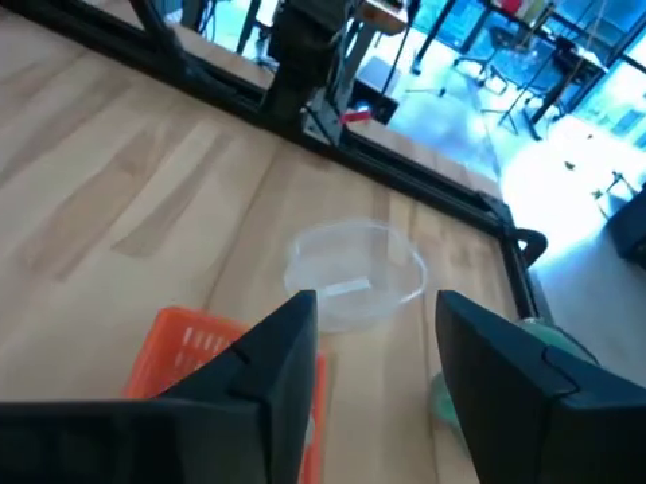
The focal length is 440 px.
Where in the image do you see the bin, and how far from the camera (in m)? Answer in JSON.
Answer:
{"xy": [185, 342], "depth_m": 0.290}

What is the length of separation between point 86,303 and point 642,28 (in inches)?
192.70

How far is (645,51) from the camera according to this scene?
3.819 meters

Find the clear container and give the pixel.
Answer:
(354,274)

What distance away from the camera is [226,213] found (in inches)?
17.54

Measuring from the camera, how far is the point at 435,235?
0.578 m

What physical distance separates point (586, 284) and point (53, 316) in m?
2.831

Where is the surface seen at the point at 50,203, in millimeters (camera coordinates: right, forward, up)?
(-223, 368, 31)

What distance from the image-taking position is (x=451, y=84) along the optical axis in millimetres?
4213

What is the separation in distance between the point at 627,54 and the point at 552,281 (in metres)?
2.893

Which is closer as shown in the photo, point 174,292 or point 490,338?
point 490,338

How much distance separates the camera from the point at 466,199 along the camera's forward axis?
652mm

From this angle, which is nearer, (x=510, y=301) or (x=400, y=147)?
(x=510, y=301)

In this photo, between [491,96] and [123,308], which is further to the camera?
[491,96]

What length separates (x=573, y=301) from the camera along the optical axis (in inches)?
91.28

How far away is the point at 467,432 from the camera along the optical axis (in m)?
0.087

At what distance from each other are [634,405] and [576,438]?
0.46 inches

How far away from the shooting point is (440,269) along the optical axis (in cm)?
52.8

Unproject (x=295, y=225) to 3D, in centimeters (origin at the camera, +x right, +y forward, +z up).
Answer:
(-2.9, 47.5, 1.8)
